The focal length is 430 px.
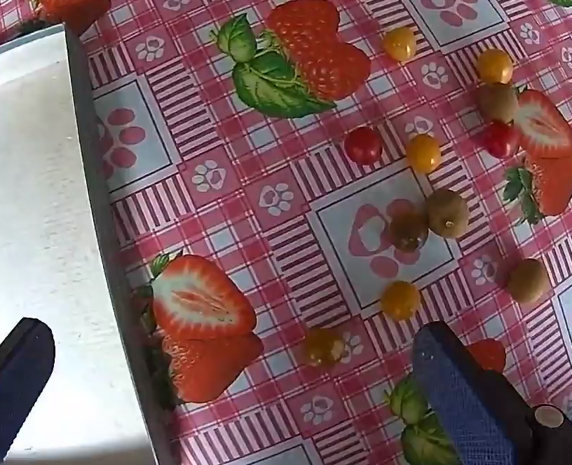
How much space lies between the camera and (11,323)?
0.229 metres

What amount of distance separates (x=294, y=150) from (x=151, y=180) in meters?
0.086

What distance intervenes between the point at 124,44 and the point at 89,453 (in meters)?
0.267

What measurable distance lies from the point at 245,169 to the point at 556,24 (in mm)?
273

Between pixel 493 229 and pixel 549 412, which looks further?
pixel 493 229

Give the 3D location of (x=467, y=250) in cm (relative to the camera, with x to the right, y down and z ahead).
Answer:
(11.2, 1.2, 25.1)

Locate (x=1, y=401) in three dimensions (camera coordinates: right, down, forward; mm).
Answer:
(-59, 38, 72)

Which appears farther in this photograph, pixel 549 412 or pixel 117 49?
pixel 117 49

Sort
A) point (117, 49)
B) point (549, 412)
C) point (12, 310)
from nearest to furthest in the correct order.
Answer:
point (549, 412), point (12, 310), point (117, 49)

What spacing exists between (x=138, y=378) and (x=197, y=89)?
0.562 ft

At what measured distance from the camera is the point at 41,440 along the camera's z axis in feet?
0.738

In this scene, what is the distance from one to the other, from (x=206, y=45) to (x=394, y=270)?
179 mm

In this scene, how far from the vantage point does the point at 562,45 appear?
10.43 inches

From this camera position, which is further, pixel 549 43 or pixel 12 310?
pixel 549 43

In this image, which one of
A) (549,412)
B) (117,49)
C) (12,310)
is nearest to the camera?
(549,412)

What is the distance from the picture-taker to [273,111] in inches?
9.88

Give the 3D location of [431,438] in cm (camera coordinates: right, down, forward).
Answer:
(9.4, 13.0, 24.1)

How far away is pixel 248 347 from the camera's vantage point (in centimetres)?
24.2

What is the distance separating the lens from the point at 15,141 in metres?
0.239

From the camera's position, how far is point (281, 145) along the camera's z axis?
25.0 cm

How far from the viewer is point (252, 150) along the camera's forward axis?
0.818 feet

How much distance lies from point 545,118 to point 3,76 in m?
0.377

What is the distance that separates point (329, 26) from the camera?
25.7 centimetres
